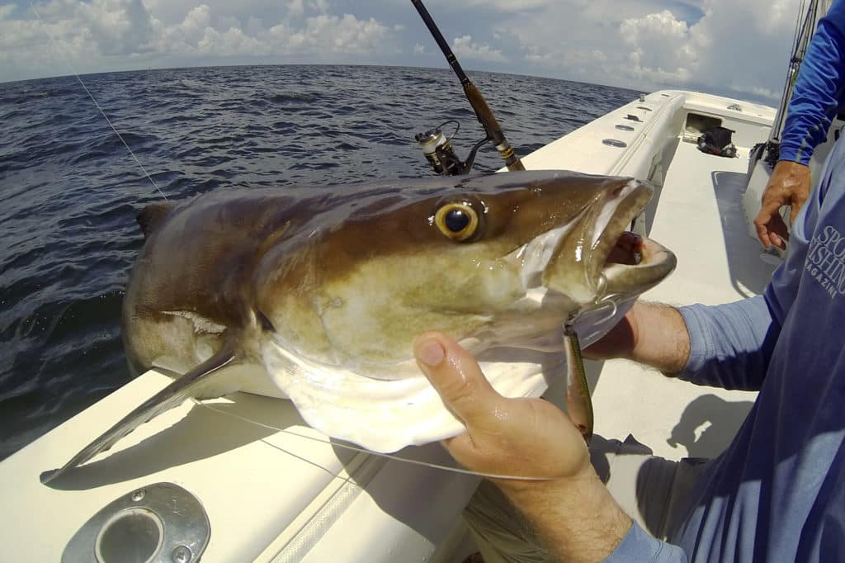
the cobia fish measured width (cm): 18.0
